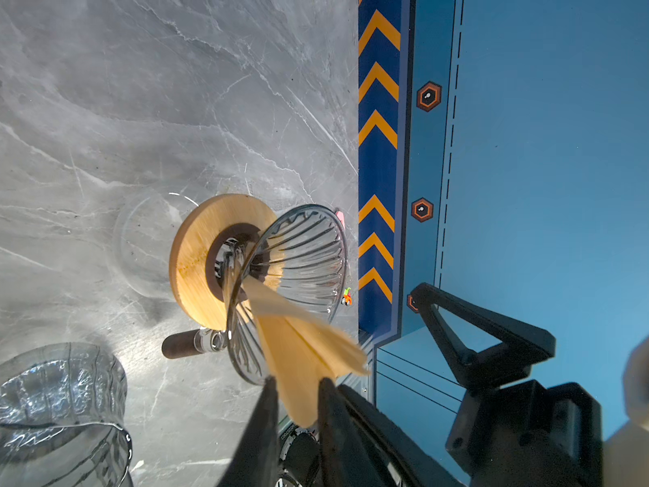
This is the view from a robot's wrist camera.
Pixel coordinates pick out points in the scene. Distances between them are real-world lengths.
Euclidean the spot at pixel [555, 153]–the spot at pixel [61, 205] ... 616 millimeters
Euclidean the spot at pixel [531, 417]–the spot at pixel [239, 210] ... 215 millimeters
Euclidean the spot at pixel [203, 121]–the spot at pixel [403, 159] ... 410 millimeters
